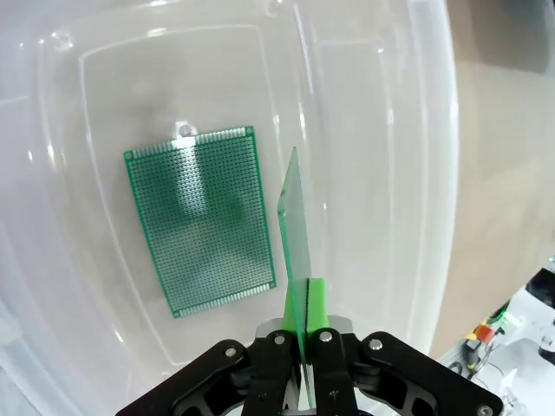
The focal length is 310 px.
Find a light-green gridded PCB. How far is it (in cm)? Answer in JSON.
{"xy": [195, 185], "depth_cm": 19.1}
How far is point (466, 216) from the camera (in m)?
0.318
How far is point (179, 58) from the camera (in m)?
0.164
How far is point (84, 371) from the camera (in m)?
0.194
